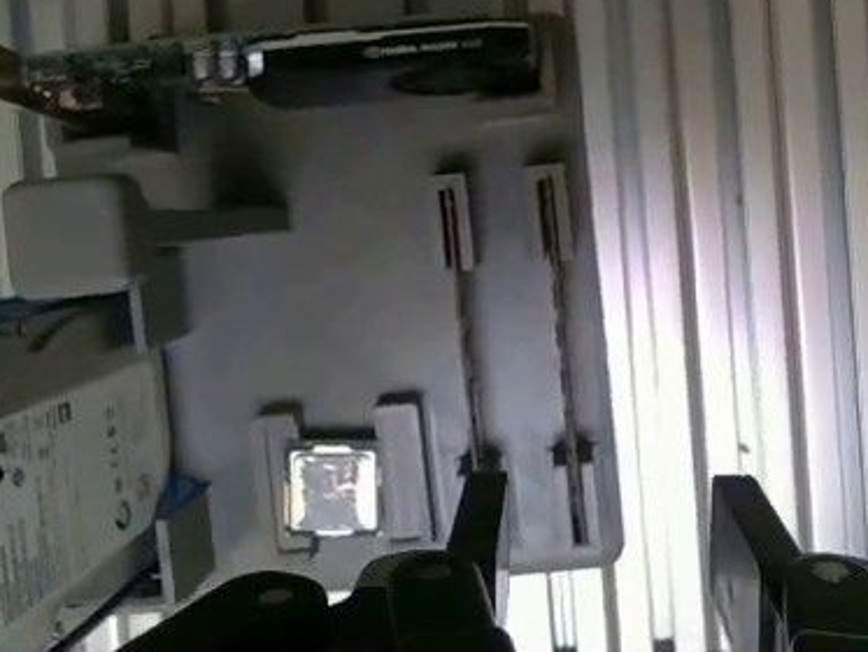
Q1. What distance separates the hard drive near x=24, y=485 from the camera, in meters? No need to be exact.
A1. 0.26 m

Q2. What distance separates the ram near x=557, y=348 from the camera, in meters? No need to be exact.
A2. 0.35 m

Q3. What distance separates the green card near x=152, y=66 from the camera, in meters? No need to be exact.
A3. 0.29 m

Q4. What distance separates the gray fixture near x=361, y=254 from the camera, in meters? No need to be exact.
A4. 0.35 m

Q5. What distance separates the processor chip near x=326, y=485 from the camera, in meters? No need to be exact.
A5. 0.35 m

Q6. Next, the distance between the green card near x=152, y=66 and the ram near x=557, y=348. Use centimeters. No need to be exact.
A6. 17 cm

